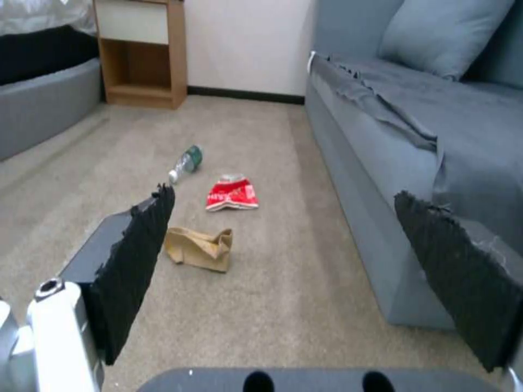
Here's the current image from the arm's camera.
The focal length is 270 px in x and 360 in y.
Operator: What's the camera depth reading for the red-white snack packet at (233, 191)?
Robot: 87.5 cm.
